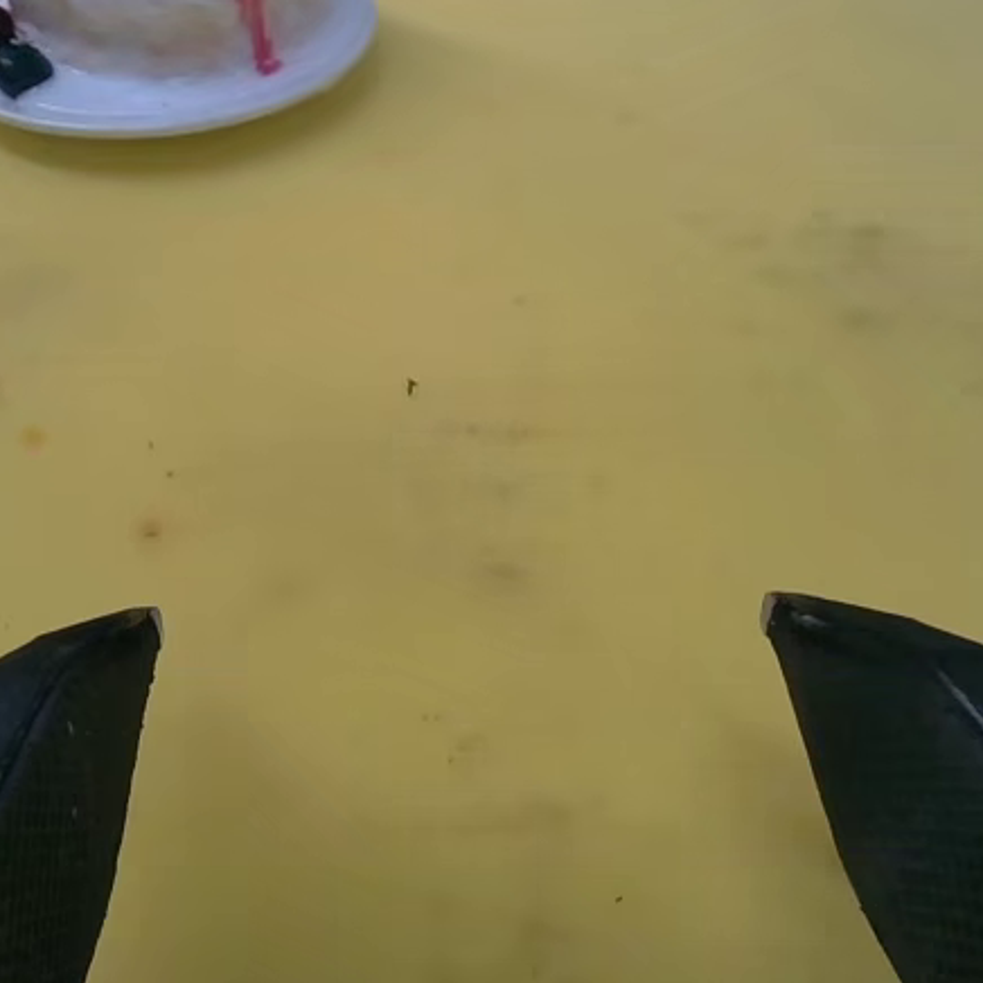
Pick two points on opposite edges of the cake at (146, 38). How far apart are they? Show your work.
Real size ≈ 7.0 cm
Opposite edges: (32, 38), (307, 38)
Apparent size = 307 - 32 = 275 px
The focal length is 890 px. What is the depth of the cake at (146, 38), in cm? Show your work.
Distance from the camera = focal length * real size / apparent size = 890 * 7.0 / 275 = 22.7 cm
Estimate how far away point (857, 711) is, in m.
0.085
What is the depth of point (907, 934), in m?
0.076
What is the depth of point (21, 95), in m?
0.220
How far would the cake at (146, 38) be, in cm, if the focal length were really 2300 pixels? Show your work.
Distance from the camera = focal length * real size / apparent size = 2300 * 7.0 / 275 = 58.5 cm
